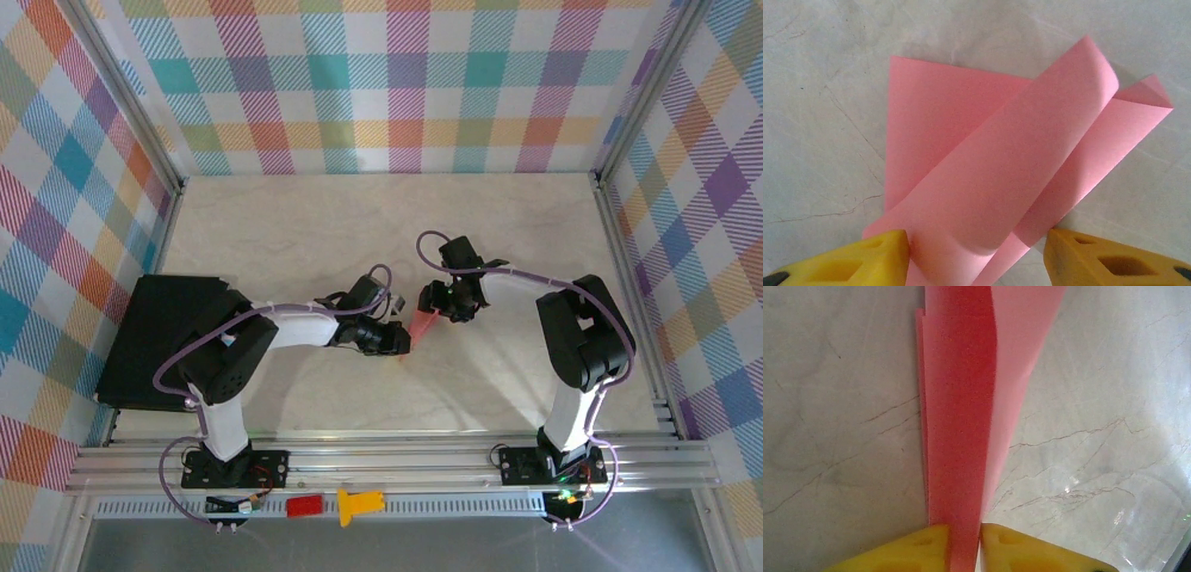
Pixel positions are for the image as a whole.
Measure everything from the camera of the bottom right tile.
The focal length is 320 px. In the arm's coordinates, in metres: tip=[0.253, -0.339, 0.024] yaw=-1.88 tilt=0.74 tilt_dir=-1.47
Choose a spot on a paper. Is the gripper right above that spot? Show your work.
Paper: at (975, 388)
Where the gripper would land: (964, 539)
Error right in the picture ≈ 0.002 m
Error up in the picture ≈ 0.045 m
Picture right, in the arm's axes = (cos(yaw), sin(yaw)) = (cos(-1.88), sin(-1.88)) = (-0.304, -0.953)
Picture up, in the arm's axes = (-sin(yaw), cos(yaw)) = (0.953, -0.304)
Move = error right × picture right + error up × picture up = 0.002 × (-0.304, -0.953) + 0.045 × (0.953, -0.304) = (0.042, -0.016) m
Target = tip + move = (0.253, -0.339) + (0.042, -0.016) = (0.295, -0.355) m
Distance to move = √(0.042² + (-0.016)²) = 0.045 m
Lined up (within 0.02 m)? 0.045 ≥ 0.02, so no
